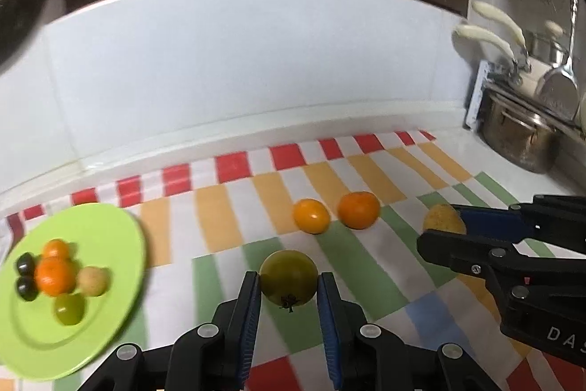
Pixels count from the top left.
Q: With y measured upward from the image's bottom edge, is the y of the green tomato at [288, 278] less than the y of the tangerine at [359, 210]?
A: Yes
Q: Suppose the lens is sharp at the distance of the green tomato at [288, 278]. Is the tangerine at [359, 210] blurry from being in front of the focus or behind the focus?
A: Behind the focus
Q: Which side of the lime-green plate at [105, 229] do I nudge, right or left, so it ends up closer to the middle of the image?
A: Left
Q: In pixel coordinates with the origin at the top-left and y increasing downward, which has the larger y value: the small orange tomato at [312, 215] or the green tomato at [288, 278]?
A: The green tomato
